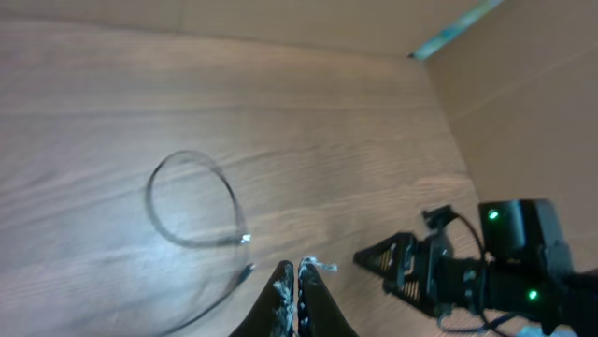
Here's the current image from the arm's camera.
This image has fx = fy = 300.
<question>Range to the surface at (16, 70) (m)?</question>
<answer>0.429m</answer>
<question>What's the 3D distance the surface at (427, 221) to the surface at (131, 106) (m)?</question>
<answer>0.491m</answer>
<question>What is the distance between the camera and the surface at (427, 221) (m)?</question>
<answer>0.427m</answer>
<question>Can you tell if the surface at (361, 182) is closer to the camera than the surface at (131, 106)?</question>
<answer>No</answer>
